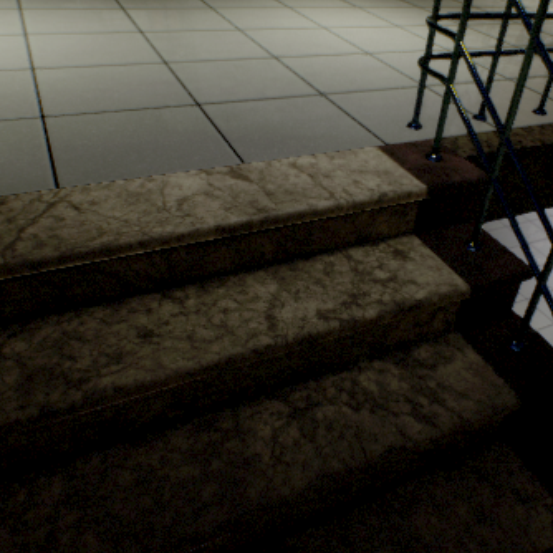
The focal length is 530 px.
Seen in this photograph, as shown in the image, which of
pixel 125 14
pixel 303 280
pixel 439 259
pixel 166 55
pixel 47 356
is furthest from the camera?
pixel 125 14

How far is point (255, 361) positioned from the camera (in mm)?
1293

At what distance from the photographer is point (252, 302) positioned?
1.37 meters

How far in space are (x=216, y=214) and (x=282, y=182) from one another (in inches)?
9.7

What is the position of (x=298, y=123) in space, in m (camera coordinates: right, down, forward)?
(0.09, -0.54, 1.86)

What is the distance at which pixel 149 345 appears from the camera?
1.24 meters

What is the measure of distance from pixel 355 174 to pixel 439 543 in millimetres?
1006

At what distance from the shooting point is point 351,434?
126cm

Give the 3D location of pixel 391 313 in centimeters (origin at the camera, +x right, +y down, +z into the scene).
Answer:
(30, 10, 135)

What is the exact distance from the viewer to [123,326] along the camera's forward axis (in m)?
1.29

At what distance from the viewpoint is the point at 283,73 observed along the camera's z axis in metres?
2.29

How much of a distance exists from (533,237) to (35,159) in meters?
7.72

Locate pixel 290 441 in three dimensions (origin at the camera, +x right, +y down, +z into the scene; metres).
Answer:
(0.04, 0.38, 1.25)

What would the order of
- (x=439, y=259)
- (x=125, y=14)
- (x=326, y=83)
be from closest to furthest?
(x=439, y=259)
(x=326, y=83)
(x=125, y=14)

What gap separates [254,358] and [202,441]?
0.22 meters

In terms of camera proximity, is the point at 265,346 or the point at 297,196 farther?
the point at 297,196

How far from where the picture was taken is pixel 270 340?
49.6 inches

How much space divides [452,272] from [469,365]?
266 millimetres

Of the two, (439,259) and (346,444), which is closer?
(346,444)

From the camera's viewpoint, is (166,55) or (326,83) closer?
(326,83)

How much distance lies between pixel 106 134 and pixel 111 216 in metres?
0.49

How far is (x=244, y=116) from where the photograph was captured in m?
1.88

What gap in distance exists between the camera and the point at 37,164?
1.54m
